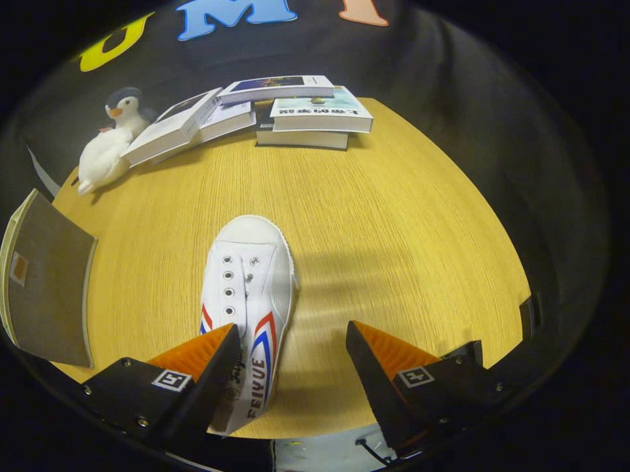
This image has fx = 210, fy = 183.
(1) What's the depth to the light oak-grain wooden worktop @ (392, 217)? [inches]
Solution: 10.7 inches
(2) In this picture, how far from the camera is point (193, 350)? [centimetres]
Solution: 9.5 centimetres
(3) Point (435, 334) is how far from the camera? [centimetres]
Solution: 19.3 centimetres
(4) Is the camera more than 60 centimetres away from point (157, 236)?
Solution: no
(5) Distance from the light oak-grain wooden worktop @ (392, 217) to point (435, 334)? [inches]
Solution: 6.9 inches
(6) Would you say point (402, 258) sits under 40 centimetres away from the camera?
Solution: yes
